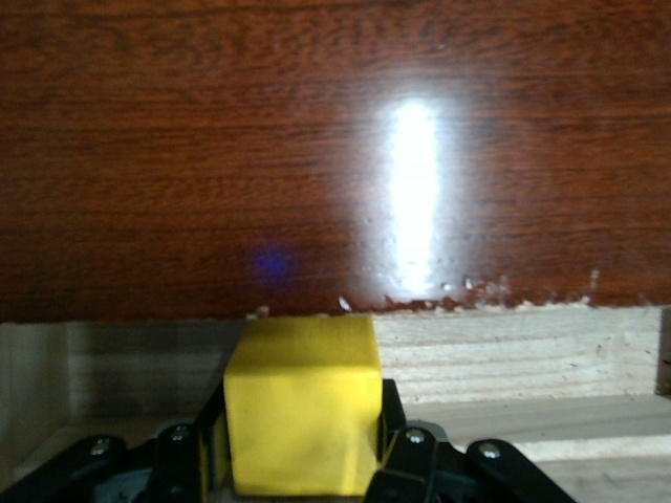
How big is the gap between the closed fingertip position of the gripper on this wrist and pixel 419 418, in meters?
0.057

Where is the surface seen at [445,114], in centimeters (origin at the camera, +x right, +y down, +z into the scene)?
(2.8, -3.6, 10.6)

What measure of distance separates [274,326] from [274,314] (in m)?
0.049

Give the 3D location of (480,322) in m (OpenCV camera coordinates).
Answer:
(0.070, 0.034, 0.200)

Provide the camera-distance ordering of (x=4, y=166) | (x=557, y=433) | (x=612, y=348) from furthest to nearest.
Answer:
1. (x=612, y=348)
2. (x=557, y=433)
3. (x=4, y=166)

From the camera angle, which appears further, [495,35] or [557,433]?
[557,433]

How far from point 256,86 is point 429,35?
0.047m

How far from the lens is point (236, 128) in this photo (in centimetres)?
10.1

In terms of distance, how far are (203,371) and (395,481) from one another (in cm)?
12.5

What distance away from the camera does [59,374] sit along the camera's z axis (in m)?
0.175

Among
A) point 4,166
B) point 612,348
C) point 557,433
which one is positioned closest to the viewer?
point 4,166

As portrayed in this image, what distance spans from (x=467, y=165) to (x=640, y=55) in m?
0.058

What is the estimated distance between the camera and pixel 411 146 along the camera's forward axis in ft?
0.347

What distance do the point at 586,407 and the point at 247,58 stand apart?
0.216m

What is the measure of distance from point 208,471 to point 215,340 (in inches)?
2.81

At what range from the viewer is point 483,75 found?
107 millimetres

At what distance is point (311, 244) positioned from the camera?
0.104 metres

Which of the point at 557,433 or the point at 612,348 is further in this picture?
the point at 612,348

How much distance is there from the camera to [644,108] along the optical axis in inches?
4.39

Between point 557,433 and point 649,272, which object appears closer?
point 649,272

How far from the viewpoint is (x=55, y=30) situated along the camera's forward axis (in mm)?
96

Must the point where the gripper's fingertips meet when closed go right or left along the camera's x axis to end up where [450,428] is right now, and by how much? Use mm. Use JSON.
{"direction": "right", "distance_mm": 61}

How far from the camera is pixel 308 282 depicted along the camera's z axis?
0.342 ft

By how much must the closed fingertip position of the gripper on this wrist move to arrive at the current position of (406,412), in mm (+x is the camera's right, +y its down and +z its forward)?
(43, 16, 29)

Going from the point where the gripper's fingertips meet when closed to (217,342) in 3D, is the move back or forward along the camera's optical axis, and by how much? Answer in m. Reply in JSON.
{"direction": "forward", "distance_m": 0.024}

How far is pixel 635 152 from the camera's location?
0.367 feet

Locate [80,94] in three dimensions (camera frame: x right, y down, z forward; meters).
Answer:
(-0.062, -0.038, 0.097)
